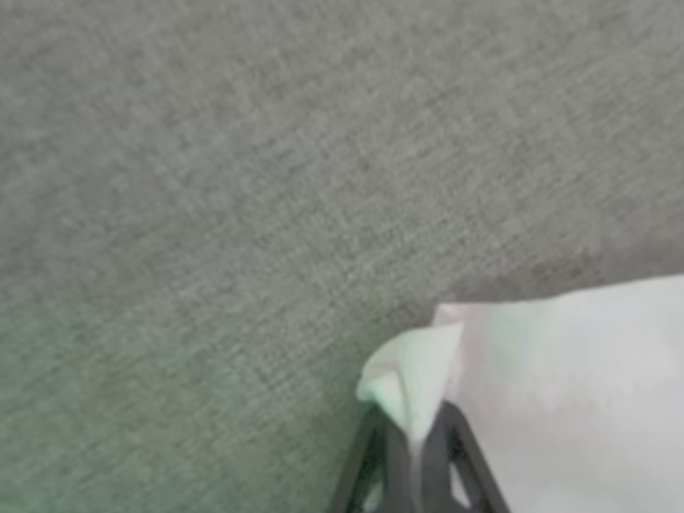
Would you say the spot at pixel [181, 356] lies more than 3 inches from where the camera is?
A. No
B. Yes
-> B
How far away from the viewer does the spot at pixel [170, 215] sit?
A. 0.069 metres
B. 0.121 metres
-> B
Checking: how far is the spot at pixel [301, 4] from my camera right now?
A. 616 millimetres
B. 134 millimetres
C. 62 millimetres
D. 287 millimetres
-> B
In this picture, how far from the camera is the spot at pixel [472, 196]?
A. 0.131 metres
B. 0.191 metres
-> A
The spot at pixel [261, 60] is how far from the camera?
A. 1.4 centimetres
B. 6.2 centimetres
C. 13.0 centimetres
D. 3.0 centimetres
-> C
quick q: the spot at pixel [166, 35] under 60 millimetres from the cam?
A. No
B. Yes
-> A
